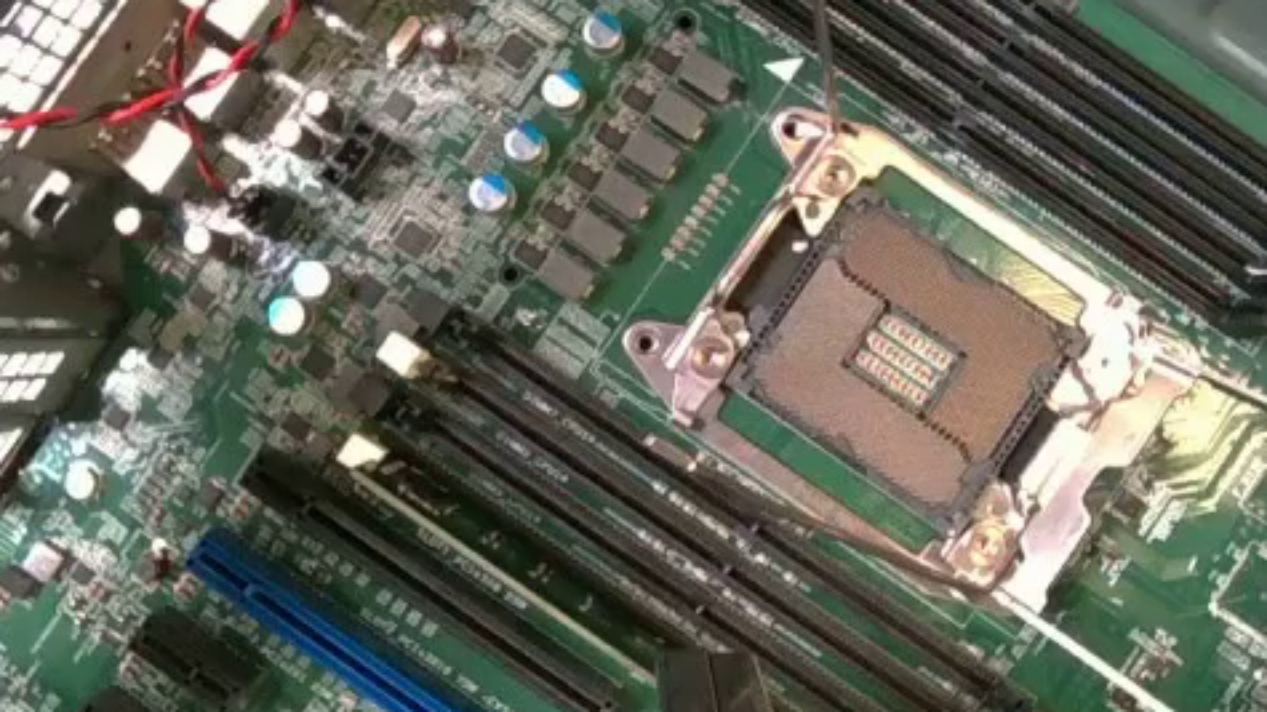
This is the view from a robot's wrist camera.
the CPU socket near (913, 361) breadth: 9 cm.
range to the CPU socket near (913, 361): 23 cm.
